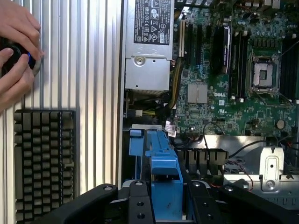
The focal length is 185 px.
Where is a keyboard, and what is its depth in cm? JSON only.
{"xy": [45, 159], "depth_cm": 39.0}
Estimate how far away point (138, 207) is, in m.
0.082
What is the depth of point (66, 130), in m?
0.394
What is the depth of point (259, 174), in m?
0.349
